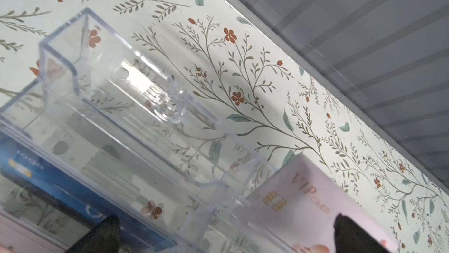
**In order to align with the pink card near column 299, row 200, should the arm translate left or right? Tell me briefly.**
Right, judging by the image.

**Along the approach vector, what's the offset from the TCP to the pink card? Round it. Tell me briefly.**
Looks like 2cm.

